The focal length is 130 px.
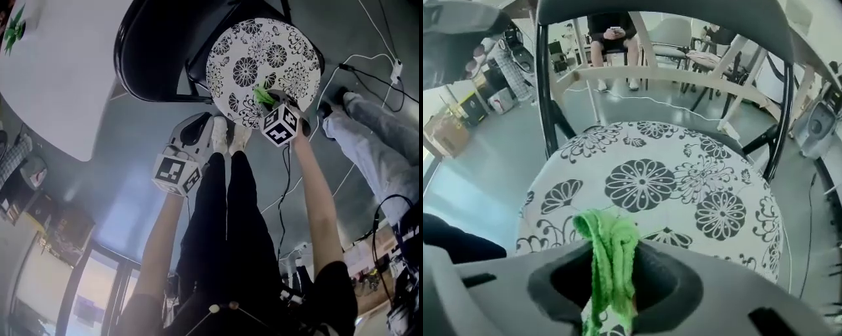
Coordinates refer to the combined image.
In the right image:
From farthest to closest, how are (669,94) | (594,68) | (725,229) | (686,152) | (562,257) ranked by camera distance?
(669,94)
(594,68)
(686,152)
(725,229)
(562,257)

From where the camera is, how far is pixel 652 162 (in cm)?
20.6

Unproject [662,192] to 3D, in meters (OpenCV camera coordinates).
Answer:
(0.043, 0.034, 0.177)

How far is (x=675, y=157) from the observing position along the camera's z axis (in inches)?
8.47

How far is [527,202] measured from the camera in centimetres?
13.4

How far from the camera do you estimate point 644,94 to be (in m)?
1.23

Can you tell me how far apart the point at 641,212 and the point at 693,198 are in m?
0.08

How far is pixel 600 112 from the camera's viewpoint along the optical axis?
1.05 m

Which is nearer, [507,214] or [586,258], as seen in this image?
[586,258]

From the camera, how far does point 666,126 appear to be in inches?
9.74

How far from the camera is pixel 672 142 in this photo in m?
0.23

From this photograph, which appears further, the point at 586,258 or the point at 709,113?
the point at 709,113

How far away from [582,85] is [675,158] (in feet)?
5.75

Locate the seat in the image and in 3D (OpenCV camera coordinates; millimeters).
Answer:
[684, 178], at (81, 16, 192)

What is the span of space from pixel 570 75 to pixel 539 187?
53.4cm

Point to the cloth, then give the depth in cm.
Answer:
[610,254], 8.4 cm

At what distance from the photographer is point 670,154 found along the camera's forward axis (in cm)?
21.7

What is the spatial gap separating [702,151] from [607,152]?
0.563ft

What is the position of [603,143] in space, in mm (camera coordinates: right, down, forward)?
(-49, -42, 209)
